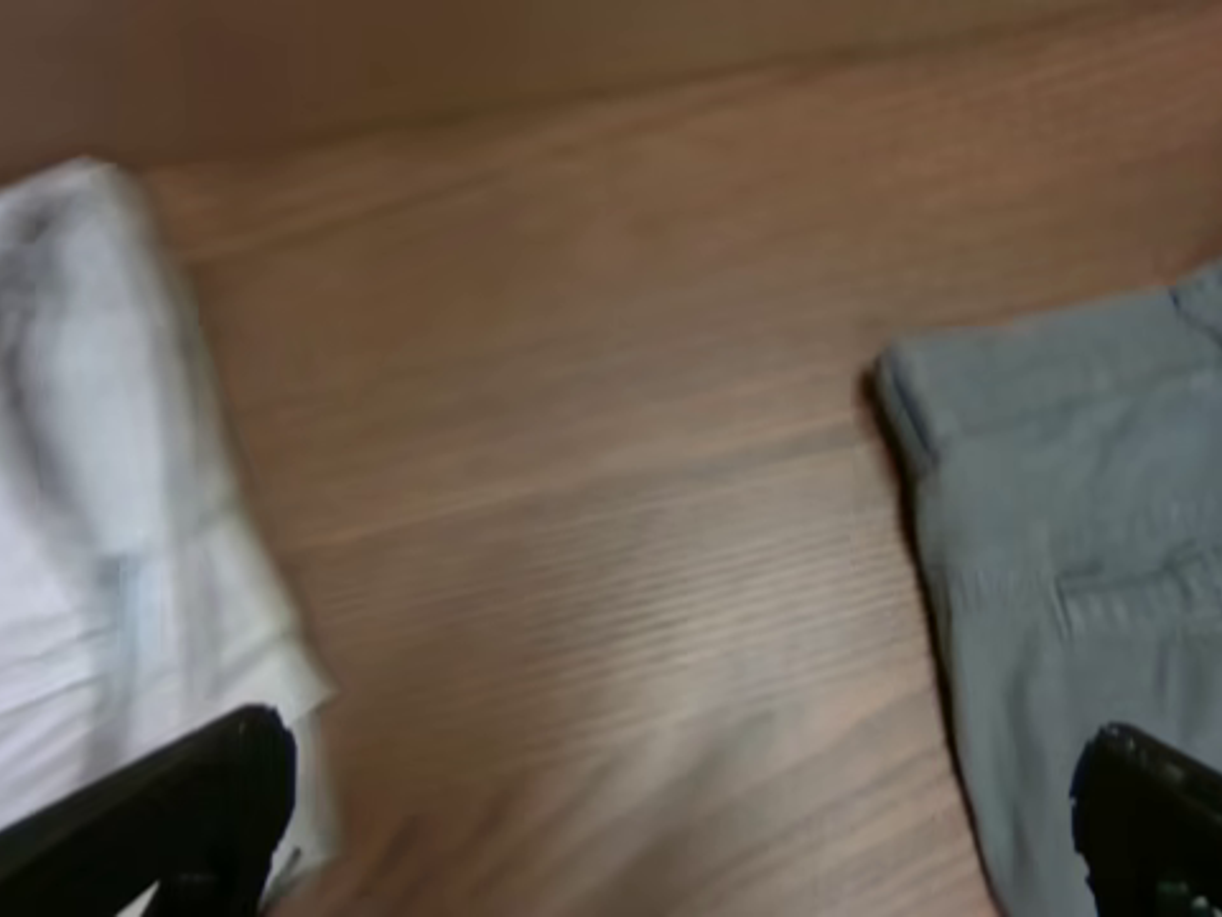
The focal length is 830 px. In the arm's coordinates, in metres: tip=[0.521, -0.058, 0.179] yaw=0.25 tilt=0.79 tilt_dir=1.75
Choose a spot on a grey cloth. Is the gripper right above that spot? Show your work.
Grey cloth: pixel (1141, 434)
Spot straight below the gripper: (640, 748)
Gap right in the picture ≈ 0.186 m
Gap up in the picture ≈ 0.114 m
Picture right, in the arm's axes = (cos(yaw), sin(yaw)) = (cos(0.25), sin(0.25)) = (0.969, 0.247)
Picture up, in the arm's axes = (-sin(yaw), cos(yaw)) = (-0.247, 0.969)
Move = gap right · picture right + gap up · picture up = 0.186 · (0.969, 0.247) + 0.114 · (-0.247, 0.969) = (0.152, 0.156) m
New position = tip + move = (0.521, -0.058) + (0.152, 0.156) = (0.673, 0.098) m
Distance to move = √(0.152² + 0.156²) = 0.218 m
Lined up (within 0.02 m)? 0.218 ≥ 0.02, so no
